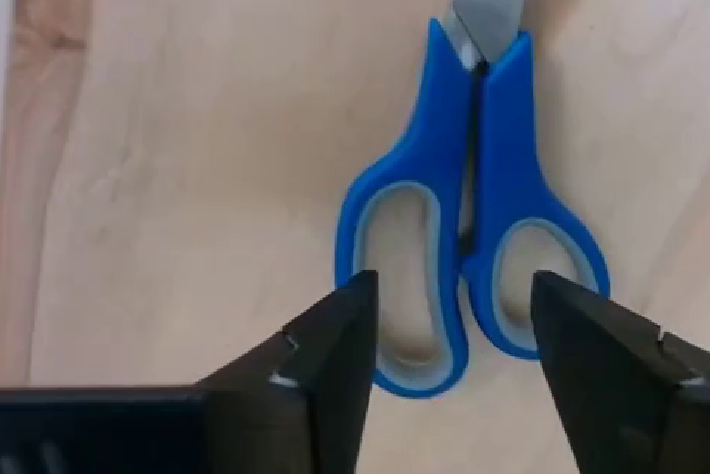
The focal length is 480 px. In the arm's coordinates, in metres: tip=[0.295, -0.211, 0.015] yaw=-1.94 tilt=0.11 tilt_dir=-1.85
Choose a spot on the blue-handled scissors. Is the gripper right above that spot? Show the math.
Blue-handled scissors: pixel (501, 164)
Spot straight below the gripper: (452, 263)
Error right in the image: about 0.011 m
Error up in the image: about 0.027 m
Image right, in the arm's axes = (cos(yaw), sin(yaw)) = (cos(-1.94), sin(-1.94)) = (-0.361, -0.933)
Image up, in the arm's axes = (-sin(yaw), cos(yaw)) = (0.933, -0.361)
Move = error right * image right + error up * image up = 0.011 * (-0.361, -0.933) + 0.027 * (0.933, -0.361) = (0.021, -0.020) m
New position = tip + move = (0.295, -0.211) + (0.021, -0.020) = (0.316, -0.231) m
Length of the move = sqrt(0.021^2 + (-0.020)^2) = 0.029 m
Lined up (within 0.02 m)? 0.029 >= 0.02, so no
